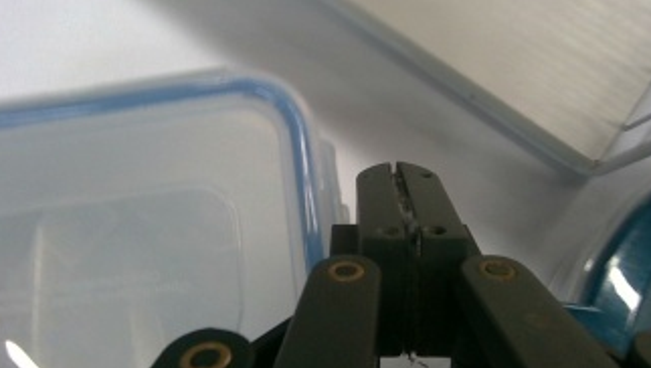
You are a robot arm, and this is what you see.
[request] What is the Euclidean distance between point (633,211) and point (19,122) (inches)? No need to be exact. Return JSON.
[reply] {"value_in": 9}
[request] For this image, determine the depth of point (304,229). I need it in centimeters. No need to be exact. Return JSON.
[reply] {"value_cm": 17}
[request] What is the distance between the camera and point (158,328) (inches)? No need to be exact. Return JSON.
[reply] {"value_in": 7}
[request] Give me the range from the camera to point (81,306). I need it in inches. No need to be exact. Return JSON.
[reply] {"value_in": 7}
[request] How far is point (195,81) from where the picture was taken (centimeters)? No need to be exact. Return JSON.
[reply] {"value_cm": 19}
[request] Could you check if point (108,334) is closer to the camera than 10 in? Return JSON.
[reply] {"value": true}
